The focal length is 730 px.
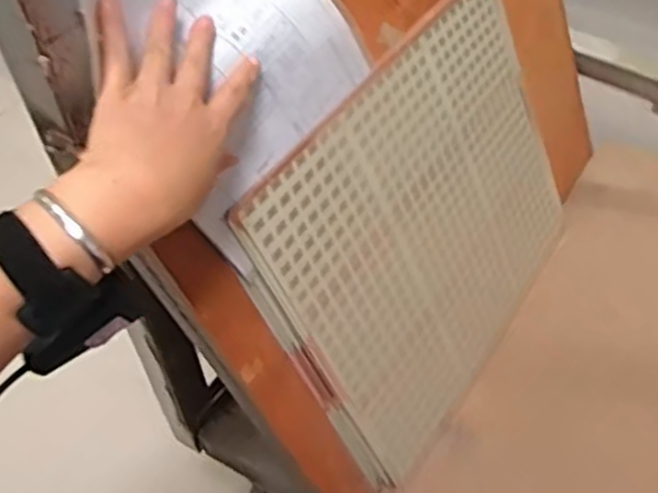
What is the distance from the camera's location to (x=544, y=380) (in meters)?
0.757

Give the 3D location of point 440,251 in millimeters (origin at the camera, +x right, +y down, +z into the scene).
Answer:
(111, 4, 720)

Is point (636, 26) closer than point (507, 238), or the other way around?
point (507, 238)

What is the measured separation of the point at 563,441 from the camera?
701 mm

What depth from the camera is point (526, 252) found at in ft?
2.764

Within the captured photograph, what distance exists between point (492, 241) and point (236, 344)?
332 mm

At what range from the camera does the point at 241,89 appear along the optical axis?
0.500 m

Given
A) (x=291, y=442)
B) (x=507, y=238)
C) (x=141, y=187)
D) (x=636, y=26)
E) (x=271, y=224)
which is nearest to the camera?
(x=141, y=187)

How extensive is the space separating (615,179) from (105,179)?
749 mm

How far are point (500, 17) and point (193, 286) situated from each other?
0.438 m

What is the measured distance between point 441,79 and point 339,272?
219mm

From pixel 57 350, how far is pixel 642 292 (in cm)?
63.4

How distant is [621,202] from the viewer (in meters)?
0.925

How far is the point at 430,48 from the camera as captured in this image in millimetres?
677

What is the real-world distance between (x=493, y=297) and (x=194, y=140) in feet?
1.510

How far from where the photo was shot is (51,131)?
479mm

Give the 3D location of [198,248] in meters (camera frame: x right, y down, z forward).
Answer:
(-0.093, 0.001, 0.544)

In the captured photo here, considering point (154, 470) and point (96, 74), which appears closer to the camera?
point (96, 74)

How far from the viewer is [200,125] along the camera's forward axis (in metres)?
0.455

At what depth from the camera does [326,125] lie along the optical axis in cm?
59.5

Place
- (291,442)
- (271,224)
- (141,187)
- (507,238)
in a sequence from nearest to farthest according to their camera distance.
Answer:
1. (141,187)
2. (271,224)
3. (291,442)
4. (507,238)

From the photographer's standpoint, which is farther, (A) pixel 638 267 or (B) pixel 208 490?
(B) pixel 208 490

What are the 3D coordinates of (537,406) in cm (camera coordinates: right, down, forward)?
(21.4, 16.4, 73.7)
